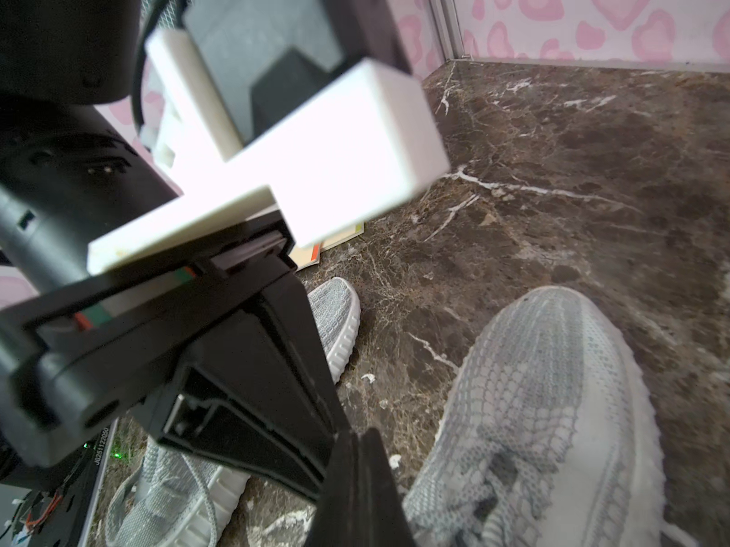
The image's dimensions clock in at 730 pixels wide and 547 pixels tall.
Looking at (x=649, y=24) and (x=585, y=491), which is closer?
(x=585, y=491)

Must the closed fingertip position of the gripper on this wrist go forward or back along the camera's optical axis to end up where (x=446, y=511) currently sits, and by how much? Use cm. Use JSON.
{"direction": "forward", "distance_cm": 3.4}

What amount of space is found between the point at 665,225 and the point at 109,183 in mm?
311

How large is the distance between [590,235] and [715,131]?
0.119m

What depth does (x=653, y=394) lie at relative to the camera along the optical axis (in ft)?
0.554

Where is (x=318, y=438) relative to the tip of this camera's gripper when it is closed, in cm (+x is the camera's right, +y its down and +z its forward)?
(-1.2, -0.2, 0.3)

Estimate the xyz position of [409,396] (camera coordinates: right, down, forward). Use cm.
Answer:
(3.2, 8.5, 22.8)

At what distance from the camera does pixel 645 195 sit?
0.776 feet

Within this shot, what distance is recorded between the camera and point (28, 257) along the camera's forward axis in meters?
0.093

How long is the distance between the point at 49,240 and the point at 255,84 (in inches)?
3.45

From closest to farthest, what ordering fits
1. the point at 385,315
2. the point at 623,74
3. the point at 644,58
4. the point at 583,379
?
the point at 583,379 < the point at 385,315 < the point at 623,74 < the point at 644,58

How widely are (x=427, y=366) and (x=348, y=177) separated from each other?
0.207m

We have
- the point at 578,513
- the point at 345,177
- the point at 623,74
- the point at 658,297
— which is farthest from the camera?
the point at 623,74

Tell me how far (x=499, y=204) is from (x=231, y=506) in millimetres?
330

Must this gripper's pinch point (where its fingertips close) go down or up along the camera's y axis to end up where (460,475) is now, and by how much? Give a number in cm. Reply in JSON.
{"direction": "down", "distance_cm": 3.4}

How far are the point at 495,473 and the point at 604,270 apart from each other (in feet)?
0.525

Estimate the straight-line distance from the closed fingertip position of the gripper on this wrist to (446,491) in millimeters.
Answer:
70

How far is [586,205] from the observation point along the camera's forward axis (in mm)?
255

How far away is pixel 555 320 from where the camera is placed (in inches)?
6.97

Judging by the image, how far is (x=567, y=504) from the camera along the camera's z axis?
131 millimetres

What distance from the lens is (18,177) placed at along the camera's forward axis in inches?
3.60

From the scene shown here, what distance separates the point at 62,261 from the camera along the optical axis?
8.9 centimetres

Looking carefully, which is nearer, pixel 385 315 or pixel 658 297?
pixel 658 297

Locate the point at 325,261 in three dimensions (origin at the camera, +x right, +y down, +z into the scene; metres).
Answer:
(-0.050, -0.014, 0.377)

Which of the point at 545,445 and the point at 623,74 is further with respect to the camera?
the point at 623,74

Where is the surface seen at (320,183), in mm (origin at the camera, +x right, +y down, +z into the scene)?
(-8, -15, 53)

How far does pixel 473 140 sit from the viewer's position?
0.380 meters
